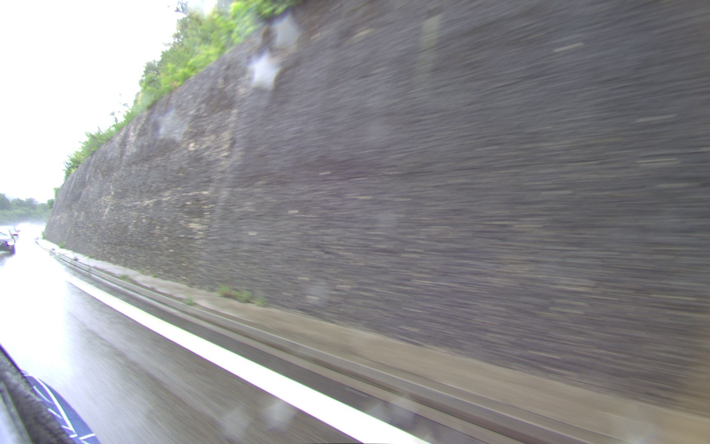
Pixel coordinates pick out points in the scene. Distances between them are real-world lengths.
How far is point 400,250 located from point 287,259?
7.02 feet

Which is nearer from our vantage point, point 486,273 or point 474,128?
point 486,273

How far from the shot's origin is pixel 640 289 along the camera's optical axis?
9.50 feet

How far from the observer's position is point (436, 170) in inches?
175

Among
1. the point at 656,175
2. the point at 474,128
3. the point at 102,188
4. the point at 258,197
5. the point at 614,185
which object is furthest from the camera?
the point at 102,188

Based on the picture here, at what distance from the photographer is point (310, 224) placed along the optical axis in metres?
5.87

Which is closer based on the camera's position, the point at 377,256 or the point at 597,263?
the point at 597,263

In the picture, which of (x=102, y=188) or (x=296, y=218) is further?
(x=102, y=188)

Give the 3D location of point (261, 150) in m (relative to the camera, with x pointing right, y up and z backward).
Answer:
(-1.77, 1.37, -7.42)

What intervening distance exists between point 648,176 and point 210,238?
747cm

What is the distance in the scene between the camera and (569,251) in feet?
10.9

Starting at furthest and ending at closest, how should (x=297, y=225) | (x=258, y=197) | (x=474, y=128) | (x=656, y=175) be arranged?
(x=258, y=197), (x=297, y=225), (x=474, y=128), (x=656, y=175)

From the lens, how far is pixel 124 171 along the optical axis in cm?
1567

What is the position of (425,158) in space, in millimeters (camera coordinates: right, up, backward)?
(950, 759, -4647)

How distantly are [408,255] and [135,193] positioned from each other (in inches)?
485

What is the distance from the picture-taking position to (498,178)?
392 centimetres

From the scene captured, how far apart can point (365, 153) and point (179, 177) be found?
707 cm

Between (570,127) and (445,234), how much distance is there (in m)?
1.58

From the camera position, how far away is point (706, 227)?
2.73m

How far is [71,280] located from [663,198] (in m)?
13.0

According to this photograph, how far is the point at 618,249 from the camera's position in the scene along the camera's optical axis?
10.1ft

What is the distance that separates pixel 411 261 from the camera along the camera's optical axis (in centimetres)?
435

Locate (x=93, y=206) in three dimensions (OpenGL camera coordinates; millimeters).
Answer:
(-12825, 710, -18507)
